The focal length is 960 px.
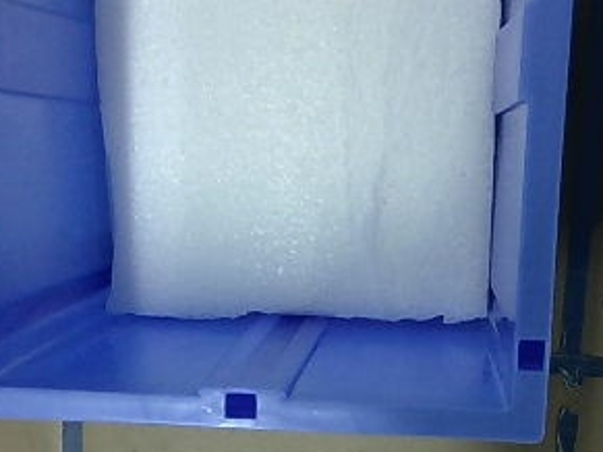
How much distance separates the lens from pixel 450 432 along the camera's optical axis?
0.304m

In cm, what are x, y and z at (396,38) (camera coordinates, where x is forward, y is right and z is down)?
(40.1, 3.9, -7.6)

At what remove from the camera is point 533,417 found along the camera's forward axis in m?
0.301

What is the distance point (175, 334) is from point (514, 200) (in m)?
0.156

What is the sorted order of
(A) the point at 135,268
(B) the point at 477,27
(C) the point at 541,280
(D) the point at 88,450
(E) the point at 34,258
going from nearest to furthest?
1. (C) the point at 541,280
2. (E) the point at 34,258
3. (B) the point at 477,27
4. (A) the point at 135,268
5. (D) the point at 88,450

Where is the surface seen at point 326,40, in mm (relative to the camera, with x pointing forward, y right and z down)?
(404, 11, -75)

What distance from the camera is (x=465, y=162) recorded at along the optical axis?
40.1 cm

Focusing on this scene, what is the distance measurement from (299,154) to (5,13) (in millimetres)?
125

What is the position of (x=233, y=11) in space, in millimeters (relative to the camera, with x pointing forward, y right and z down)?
(408, -27, -87)

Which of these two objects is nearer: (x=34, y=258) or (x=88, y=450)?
(x=34, y=258)

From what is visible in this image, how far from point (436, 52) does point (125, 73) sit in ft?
0.423

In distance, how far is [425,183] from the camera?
40.4cm

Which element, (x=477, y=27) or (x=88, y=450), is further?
(x=88, y=450)

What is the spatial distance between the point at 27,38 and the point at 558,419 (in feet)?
0.916

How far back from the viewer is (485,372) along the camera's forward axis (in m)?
0.347

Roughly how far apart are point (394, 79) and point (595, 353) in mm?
156

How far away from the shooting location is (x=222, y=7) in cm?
40.8

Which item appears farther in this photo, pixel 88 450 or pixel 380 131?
pixel 88 450

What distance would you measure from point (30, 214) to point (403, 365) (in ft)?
0.486

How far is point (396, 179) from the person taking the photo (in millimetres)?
406

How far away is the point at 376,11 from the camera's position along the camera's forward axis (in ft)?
1.316

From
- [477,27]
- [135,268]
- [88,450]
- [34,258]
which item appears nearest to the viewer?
[34,258]

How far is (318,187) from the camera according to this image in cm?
41.0
